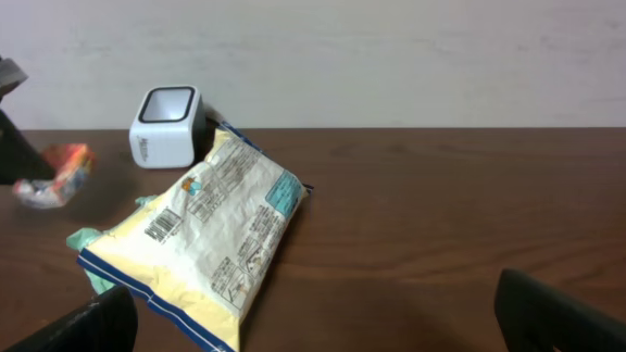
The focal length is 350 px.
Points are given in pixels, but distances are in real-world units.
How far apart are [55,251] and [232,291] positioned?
0.230m

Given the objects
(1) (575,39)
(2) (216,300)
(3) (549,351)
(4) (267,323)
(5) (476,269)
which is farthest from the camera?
(1) (575,39)

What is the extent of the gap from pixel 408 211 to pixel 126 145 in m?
0.460

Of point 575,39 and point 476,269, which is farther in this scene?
point 575,39

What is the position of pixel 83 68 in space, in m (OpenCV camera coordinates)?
(-0.386, -0.180, 0.582)

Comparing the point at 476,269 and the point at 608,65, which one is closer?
the point at 476,269

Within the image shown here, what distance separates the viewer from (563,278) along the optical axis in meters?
0.312

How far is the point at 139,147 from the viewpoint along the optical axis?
481 mm

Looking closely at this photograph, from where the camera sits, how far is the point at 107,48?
1.845ft

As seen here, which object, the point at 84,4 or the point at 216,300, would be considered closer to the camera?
the point at 216,300

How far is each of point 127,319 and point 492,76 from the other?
601 millimetres

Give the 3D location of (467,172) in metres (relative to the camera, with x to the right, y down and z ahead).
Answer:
(0.208, -0.005, 0.476)

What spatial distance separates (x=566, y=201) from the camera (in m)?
0.412

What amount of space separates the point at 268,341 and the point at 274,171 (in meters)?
0.167

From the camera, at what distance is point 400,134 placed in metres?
0.586

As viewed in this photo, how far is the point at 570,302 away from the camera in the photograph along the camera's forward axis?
73mm

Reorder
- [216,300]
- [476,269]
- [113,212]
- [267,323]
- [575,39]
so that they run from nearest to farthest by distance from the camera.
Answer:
[216,300], [267,323], [476,269], [113,212], [575,39]

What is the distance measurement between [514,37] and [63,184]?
615 mm

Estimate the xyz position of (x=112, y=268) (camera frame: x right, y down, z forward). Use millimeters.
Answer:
(-138, 64, 238)

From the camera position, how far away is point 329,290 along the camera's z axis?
0.308m

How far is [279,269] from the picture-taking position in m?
0.330

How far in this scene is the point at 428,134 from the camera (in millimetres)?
583

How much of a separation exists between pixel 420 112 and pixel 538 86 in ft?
0.601
